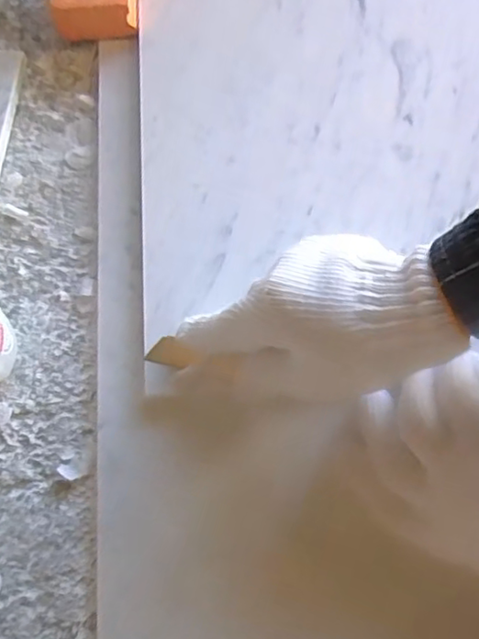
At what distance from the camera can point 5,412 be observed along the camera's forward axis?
0.39m

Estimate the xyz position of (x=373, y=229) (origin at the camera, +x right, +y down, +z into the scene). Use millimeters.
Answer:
(87, -58, 393)

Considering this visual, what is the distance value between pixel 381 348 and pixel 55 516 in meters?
0.21

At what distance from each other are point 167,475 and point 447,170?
0.27 m

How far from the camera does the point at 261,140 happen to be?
43.3 centimetres

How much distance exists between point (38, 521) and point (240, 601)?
12.1 centimetres

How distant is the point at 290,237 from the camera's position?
1.295ft

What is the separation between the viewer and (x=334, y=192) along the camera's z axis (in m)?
0.41

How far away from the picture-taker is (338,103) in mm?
443

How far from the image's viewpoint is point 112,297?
404mm

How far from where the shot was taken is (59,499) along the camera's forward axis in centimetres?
36.5

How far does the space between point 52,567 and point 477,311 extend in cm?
26.2

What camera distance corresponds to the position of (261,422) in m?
0.36

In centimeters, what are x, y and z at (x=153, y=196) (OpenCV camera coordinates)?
(-5.4, -8.1, 42.5)

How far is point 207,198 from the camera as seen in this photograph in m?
0.41

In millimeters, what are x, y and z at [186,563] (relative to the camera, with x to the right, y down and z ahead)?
(-27, 134, 343)

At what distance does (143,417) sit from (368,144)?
23.5cm

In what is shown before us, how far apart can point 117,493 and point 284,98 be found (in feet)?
0.94
